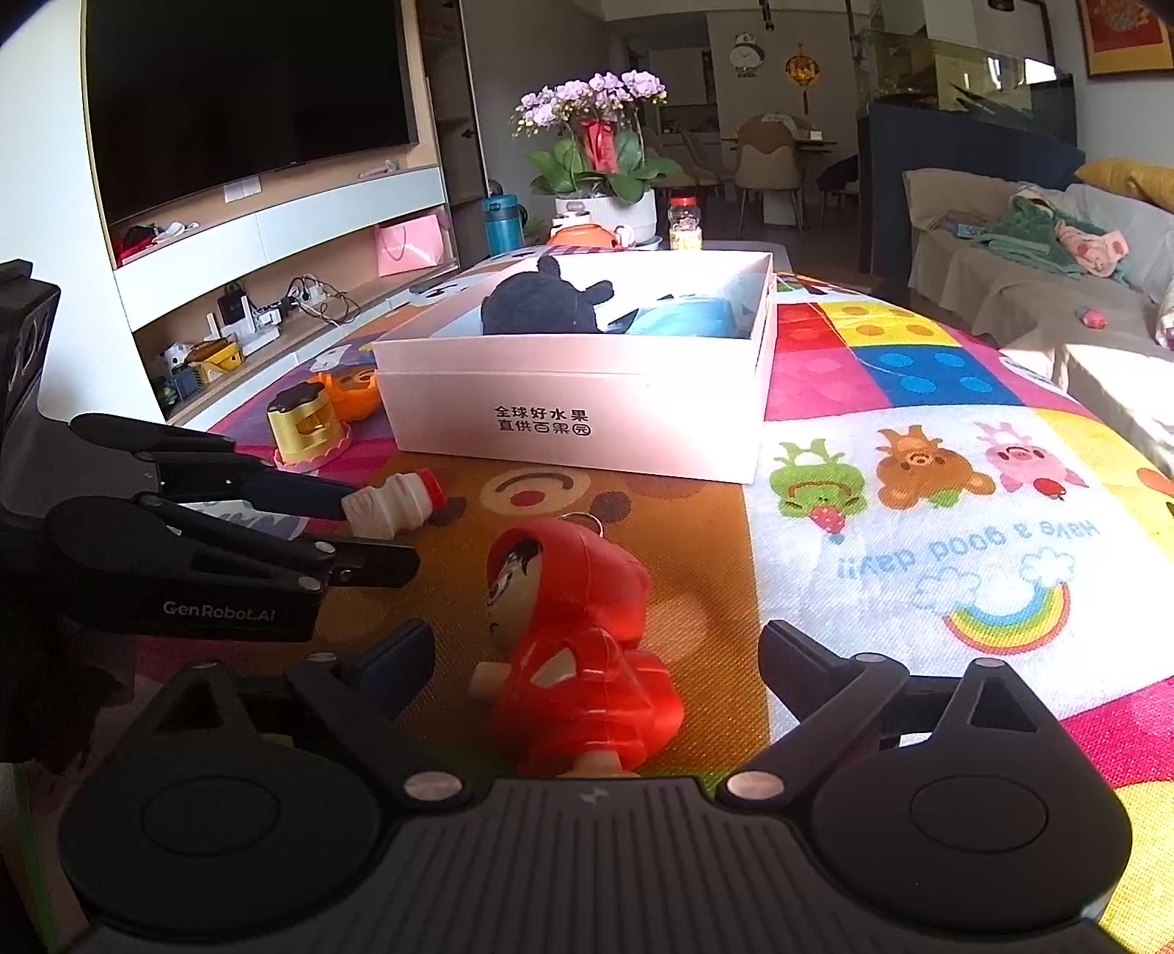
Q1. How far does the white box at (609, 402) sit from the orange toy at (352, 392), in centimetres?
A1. 19.7 centimetres

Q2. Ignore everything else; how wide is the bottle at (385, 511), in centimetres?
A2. 2.4 centimetres

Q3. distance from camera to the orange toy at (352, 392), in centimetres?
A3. 33.7 centimetres

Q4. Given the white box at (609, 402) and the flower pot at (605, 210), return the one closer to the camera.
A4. The white box

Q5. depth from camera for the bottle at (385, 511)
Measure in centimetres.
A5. 22.0 centimetres

